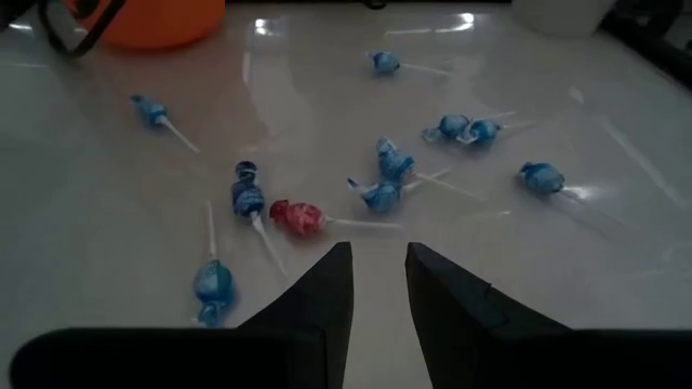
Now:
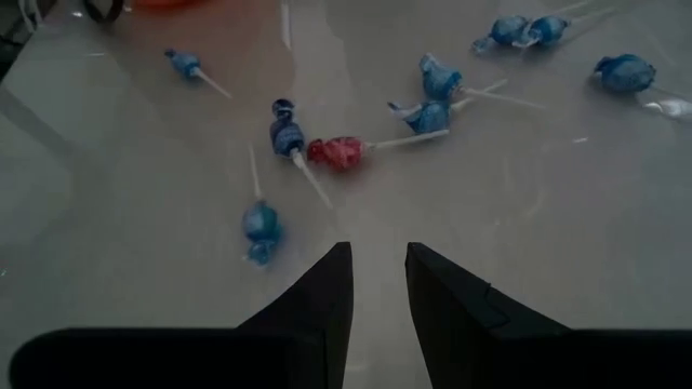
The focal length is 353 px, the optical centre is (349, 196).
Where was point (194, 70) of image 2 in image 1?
[160, 119]
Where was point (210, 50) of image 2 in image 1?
[179, 101]
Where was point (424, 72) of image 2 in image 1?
[381, 153]
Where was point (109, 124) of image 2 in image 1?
[59, 161]
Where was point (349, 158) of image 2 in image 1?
[306, 226]
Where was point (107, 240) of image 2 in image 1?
[38, 289]
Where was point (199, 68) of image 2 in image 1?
[166, 117]
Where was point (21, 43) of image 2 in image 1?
out of view
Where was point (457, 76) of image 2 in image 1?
[410, 161]
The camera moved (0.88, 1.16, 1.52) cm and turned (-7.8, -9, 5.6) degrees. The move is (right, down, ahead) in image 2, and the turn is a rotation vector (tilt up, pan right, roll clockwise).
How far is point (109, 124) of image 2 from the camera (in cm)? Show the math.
Match in image 1: (59, 161)
Lens distortion: small
Without the rotation = (59, 161) rotated by (7.8, 9, -5.6) degrees = (134, 142)
Parallax in x = 134 − 109 = 25 px
Pixels from centre = 134 − 349 = -215 px
Depth = (focal length × move right − pixels from centre × move ahead) / parallax = (353 × 0.88 − (-215) × 1.52) / 25 = (310.64 − (-326.8)) / 25 = 637.44 / 25 = 25.5 cm
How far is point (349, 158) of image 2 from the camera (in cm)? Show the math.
Match in image 1: (306, 226)
Lens distortion: small
Without the rotation = (306, 226) rotated by (7.8, 9, -5.6) degrees = (362, 179)
Parallax in y = 179 − 158 = 21 px
Pixels from centre = 179 − 196 = -17 px
Depth = (focal length × move down − pixels from centre × move ahead) / parallax = (353 × 1.16 − (-17) × 1.52) / 21 = (409.48 − (-25.84)) / 21 = 435.32 / 21 = 20.7 cm
